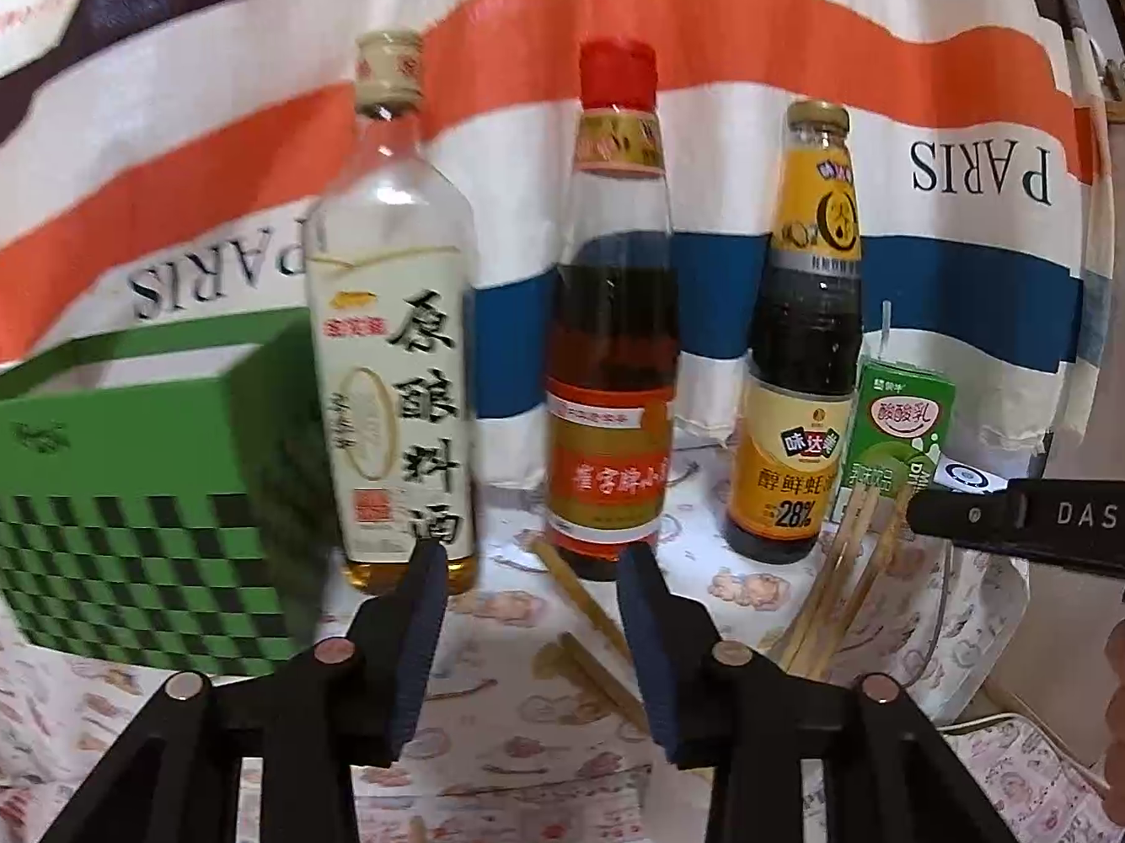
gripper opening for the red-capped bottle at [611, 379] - 0.057 m.
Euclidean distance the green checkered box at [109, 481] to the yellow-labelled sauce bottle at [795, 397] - 0.290 m.
